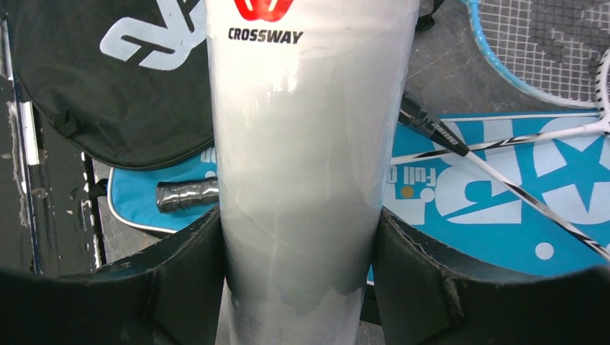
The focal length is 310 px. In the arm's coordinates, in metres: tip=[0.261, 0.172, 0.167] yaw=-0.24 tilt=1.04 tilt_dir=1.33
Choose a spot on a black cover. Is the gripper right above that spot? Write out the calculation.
Black cover: pixel (111, 54)
Going straight down, the gripper lands at: (300, 208)
Error right in the picture: about -0.175 m
Error up in the picture: about 0.144 m
Picture right, in the arm's axes = (cos(yaw), sin(yaw)) = (cos(-0.24), sin(-0.24)) = (0.971, -0.238)
Picture up, in the arm's axes = (-sin(yaw), cos(yaw)) = (0.238, 0.971)
Move = error right * picture right + error up * picture up = -0.175 * (0.971, -0.238) + 0.144 * (0.238, 0.971) = (-0.136, 0.181) m
New position = tip + move = (0.261, 0.172) + (-0.136, 0.181) = (0.125, 0.353) m
Distance to move = sqrt((-0.136)^2 + 0.181^2) = 0.226 m
Lined up (within 0.02 m)? 0.226 >= 0.02, so no
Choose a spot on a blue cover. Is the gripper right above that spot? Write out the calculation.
Blue cover: pixel (443, 195)
Going straight down, the gripper lands at: (300, 208)
Error right in the picture: about 0.132 m
Error up in the picture: about 0.017 m
Picture right, in the arm's axes = (cos(yaw), sin(yaw)) = (cos(-0.24), sin(-0.24)) = (0.971, -0.238)
Picture up, in the arm's axes = (-sin(yaw), cos(yaw)) = (0.238, 0.971)
Move = error right * picture right + error up * picture up = 0.132 * (0.971, -0.238) + 0.017 * (0.238, 0.971) = (0.132, -0.015) m
New position = tip + move = (0.261, 0.172) + (0.132, -0.015) = (0.393, 0.157) m
Distance to move = sqrt(0.132^2 + (-0.015)^2) = 0.133 m
Lined up (within 0.02 m)? 0.133 >= 0.02, so no
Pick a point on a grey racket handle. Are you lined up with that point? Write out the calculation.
Grey racket handle: pixel (180, 195)
Going straight down, the gripper lands at: (300, 208)
Error right in the picture: about -0.108 m
Error up in the picture: about 0.016 m
Picture right, in the arm's axes = (cos(yaw), sin(yaw)) = (cos(-0.24), sin(-0.24)) = (0.971, -0.238)
Picture up, in the arm's axes = (-sin(yaw), cos(yaw)) = (0.238, 0.971)
Move = error right * picture right + error up * picture up = -0.108 * (0.971, -0.238) + 0.016 * (0.238, 0.971) = (-0.101, 0.041) m
New position = tip + move = (0.261, 0.172) + (-0.101, 0.041) = (0.160, 0.213) m
Distance to move = sqrt((-0.101)^2 + 0.041^2) = 0.109 m
Lined up (within 0.02 m)? 0.109 >= 0.02, so no
